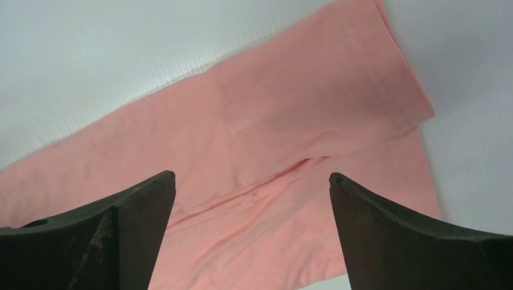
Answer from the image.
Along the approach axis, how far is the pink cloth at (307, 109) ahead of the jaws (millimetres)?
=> Still 76 mm.
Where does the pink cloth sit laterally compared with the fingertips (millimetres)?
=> Approximately 42 mm to the right.
